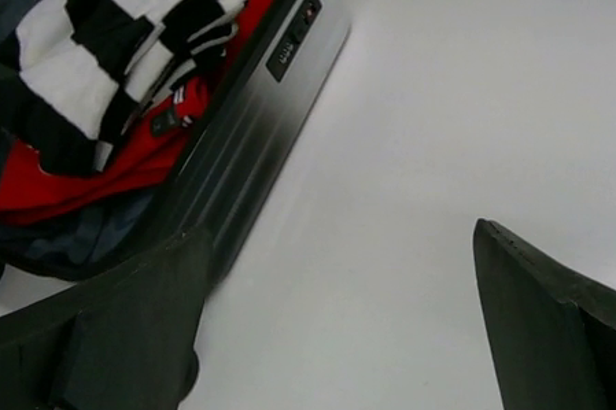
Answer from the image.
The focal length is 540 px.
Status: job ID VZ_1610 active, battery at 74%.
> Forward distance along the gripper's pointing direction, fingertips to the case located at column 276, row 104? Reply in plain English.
276 mm more.
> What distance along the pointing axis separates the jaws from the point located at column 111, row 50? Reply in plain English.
Around 286 mm to go.
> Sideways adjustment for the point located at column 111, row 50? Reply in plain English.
My estimate is 203 mm to the left.
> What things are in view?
An open suitcase with a combination lock, holding red, dark and black-and-white checkered fabric, on a white surface, plus the gripper's two dark fingers.
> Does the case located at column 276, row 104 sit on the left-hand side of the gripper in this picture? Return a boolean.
true
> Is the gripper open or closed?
It is open.
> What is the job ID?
The job ID is VZ_1610.
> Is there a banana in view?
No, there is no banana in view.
